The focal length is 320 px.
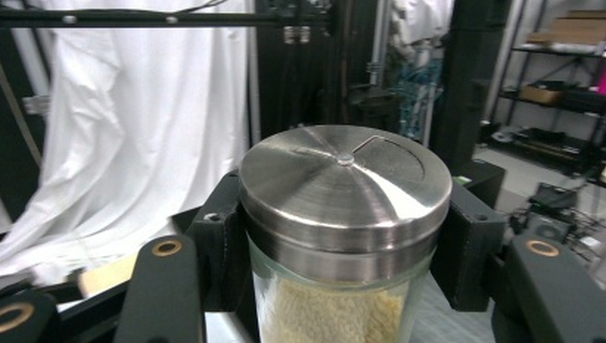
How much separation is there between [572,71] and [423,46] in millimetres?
1221

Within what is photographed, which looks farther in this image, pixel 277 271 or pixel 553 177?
pixel 553 177

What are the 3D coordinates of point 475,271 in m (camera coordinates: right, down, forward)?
(0.041, 0.024, 0.076)

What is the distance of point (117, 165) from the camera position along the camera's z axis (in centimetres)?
155.3

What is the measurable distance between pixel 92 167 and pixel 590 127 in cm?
332.5

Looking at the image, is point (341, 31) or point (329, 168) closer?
point (329, 168)

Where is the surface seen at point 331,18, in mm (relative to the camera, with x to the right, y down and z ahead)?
(104, -570, 1185)

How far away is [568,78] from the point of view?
2455mm

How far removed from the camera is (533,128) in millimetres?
2686

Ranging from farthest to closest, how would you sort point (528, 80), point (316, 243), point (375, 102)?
point (528, 80) → point (375, 102) → point (316, 243)

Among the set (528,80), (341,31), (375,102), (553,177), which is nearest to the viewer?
(341,31)

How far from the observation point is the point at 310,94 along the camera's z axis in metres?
2.085

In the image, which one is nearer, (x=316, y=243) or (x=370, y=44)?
(x=316, y=243)

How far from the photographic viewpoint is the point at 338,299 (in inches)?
2.83

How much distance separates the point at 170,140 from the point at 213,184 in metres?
0.324

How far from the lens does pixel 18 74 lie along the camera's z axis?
1286 millimetres

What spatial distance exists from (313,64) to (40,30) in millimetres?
1341

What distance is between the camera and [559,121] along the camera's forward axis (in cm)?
257.8

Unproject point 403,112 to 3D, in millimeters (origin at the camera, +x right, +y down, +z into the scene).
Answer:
(667, -393, 2127)

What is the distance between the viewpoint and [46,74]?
132.5 cm

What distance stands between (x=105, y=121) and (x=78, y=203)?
413 millimetres

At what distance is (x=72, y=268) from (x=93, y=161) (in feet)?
1.543

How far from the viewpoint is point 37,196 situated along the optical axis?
4.597ft
